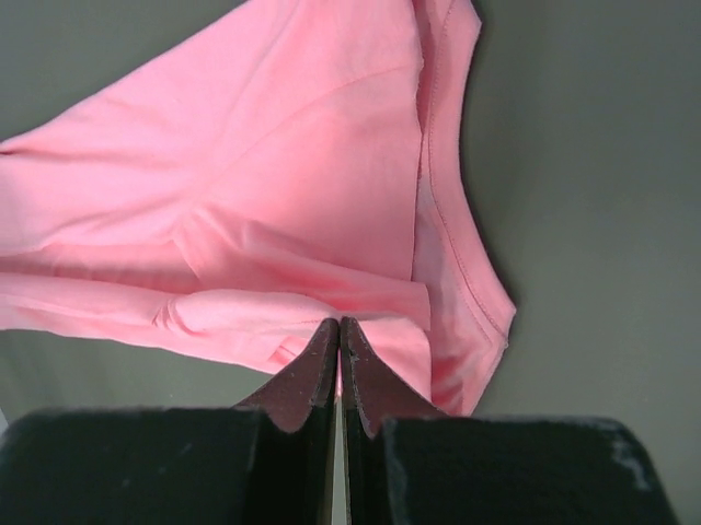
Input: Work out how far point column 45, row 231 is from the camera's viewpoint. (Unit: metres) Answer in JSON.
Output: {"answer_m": 0.396}
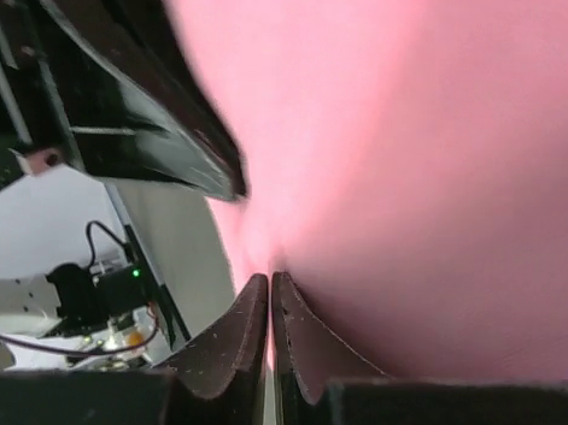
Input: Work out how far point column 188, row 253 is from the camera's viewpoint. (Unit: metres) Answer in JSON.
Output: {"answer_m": 0.389}
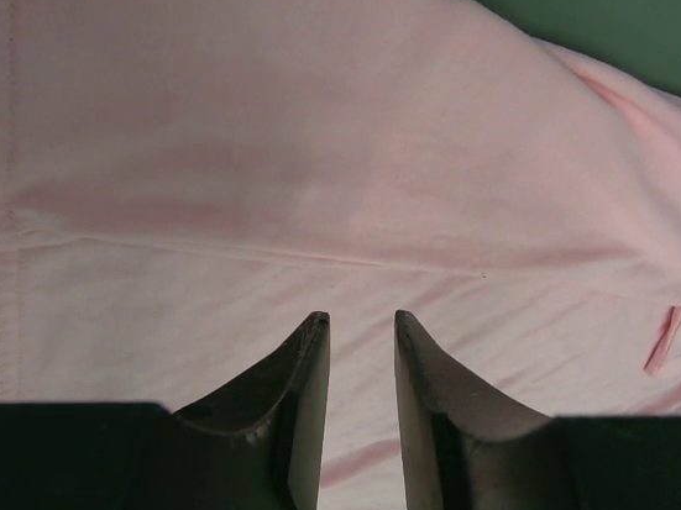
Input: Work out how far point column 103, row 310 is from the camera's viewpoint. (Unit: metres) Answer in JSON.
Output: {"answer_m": 0.171}
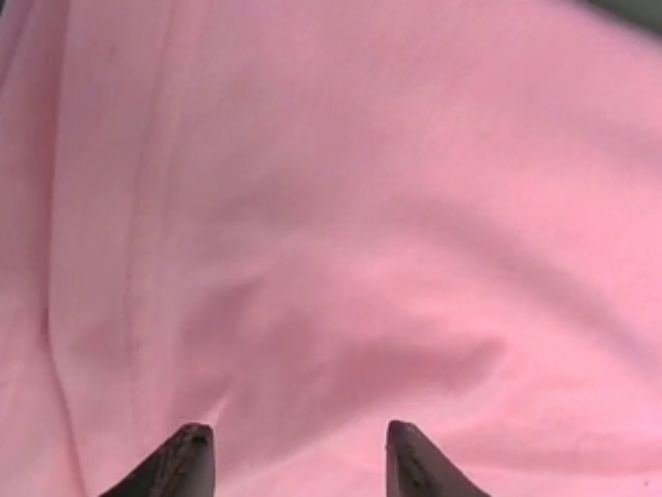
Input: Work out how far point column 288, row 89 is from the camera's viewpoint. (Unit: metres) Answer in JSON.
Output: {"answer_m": 0.159}
